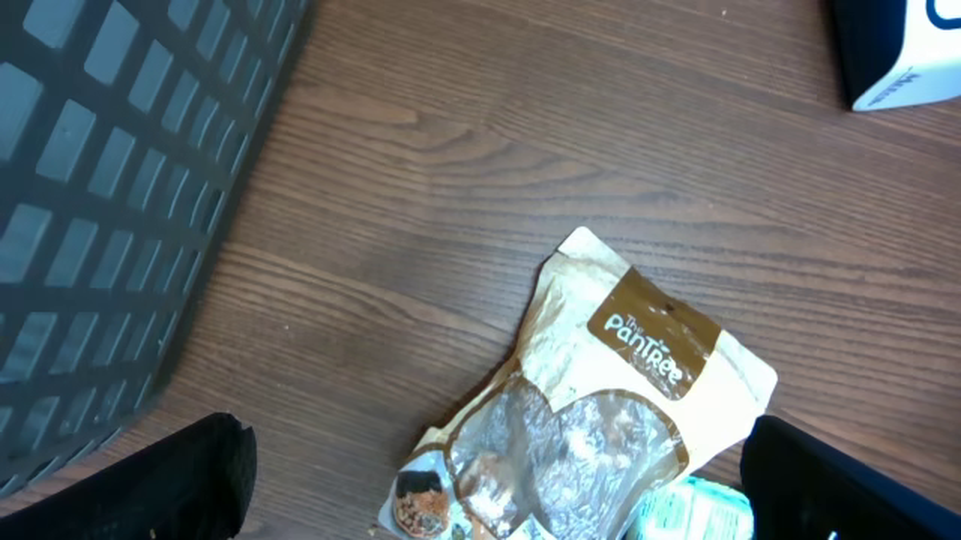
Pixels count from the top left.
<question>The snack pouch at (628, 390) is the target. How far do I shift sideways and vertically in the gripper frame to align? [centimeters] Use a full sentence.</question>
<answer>Aligning the claw with the snack pouch at (628, 390) in the gripper's own frame takes 8.6 centimeters to the right and 11.7 centimeters down.</answer>
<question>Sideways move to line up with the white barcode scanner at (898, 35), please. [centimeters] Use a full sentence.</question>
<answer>Taken left-right from the claw, the white barcode scanner at (898, 35) is located 25.4 centimeters to the right.</answer>
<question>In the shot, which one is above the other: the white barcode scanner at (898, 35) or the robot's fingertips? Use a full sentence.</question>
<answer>The white barcode scanner at (898, 35) appears above the robot's fingertips in the shot.</answer>
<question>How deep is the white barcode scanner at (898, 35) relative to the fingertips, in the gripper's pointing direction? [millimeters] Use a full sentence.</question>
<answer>Along the gripper's pointing direction, the white barcode scanner at (898, 35) lies ahead of the fingertips by 258 millimeters.</answer>
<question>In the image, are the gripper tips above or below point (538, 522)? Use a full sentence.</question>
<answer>In the image, the gripper tips are above point (538, 522).</answer>
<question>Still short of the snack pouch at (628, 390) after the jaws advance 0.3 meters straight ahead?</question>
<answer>no</answer>
